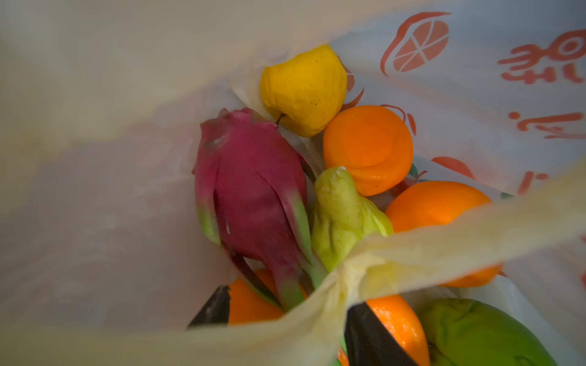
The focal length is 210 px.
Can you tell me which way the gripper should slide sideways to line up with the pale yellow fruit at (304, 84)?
Right

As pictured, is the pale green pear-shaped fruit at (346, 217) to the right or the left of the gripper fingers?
Right

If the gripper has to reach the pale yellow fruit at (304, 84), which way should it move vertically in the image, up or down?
Up

